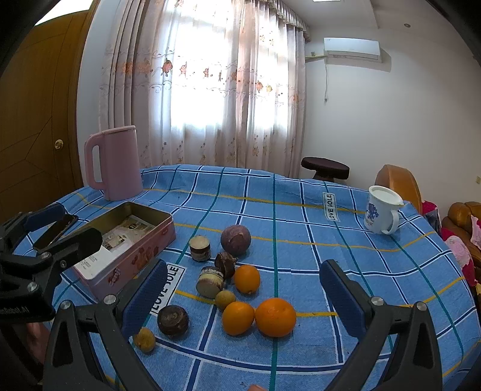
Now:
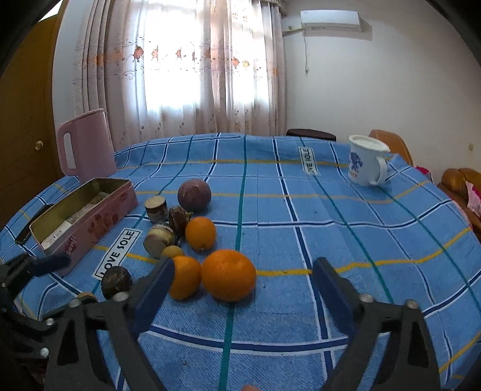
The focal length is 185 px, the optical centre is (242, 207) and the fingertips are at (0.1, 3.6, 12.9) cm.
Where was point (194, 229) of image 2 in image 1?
[243, 276]
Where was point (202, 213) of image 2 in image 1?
[242, 257]
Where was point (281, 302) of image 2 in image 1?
[311, 337]
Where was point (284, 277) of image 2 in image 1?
[313, 318]
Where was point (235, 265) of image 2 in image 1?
[283, 311]
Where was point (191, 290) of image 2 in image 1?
[245, 328]
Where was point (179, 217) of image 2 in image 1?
[228, 264]
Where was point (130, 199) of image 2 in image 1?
[170, 233]
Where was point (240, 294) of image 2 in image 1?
[285, 332]
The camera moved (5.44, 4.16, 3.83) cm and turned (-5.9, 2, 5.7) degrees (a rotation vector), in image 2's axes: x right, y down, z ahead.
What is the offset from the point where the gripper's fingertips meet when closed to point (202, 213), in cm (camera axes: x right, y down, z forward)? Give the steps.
Same point in image 1: (242, 257)
Lens distortion: small
With the camera's turn undone = (242, 257) rotated by (5.9, -2, -5.7) degrees = (240, 237)
Shift in x = 240 - 202 = 38 px
Pixels from centre = 240 - 242 = -2 px
Depth = (focal length * move right - pixels from centre * move ahead) / shift = (185 * 5.44 - (-2) * 3.83) / 38 = (1006.4 - (-7.66)) / 38 = 1014.06 / 38 = 26.7 cm
Right of the camera = (x - centre x) * depth / focal length = (202 - 242) * 26.7 / 185 = -5.8 cm
Down from the camera = (y - centre y) * depth / focal length = (213 - 207) * 26.7 / 185 = 0.9 cm
Offset = (right, down, depth) - fingertips = (-5.8, 0.9, 26.7) - (0.1, 3.6, 12.9) = (-5.9, -2.7, 13.8) cm
Between the fingers? no
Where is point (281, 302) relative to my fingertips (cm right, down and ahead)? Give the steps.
Same point in image 1: (311, 337)
Lens distortion: too large to triangulate
Depth: about 14.3 cm
Right of the camera: about 3.4 cm
Down from the camera: about 8.3 cm
Offset = (right, down, depth) - fingertips = (3.4, 8.3, 14.3) - (0.1, 3.6, 12.9) = (3.3, 4.7, 1.4) cm
Between the fingers? no
